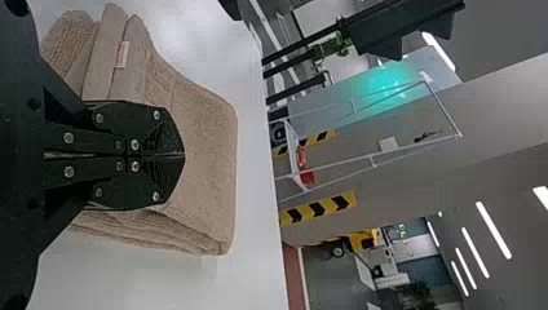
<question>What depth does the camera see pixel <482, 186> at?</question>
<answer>About 2142 millimeters</answer>
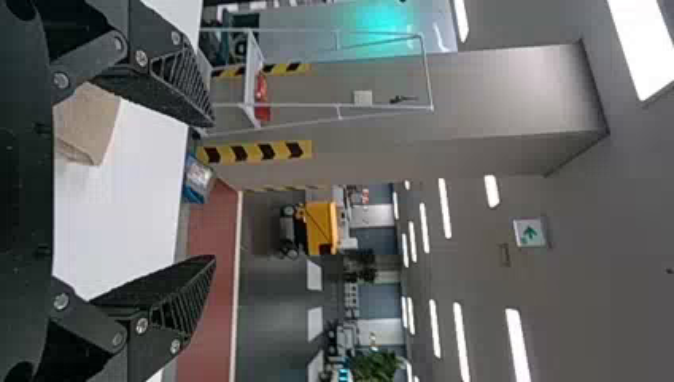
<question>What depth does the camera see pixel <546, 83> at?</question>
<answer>About 2273 millimeters</answer>
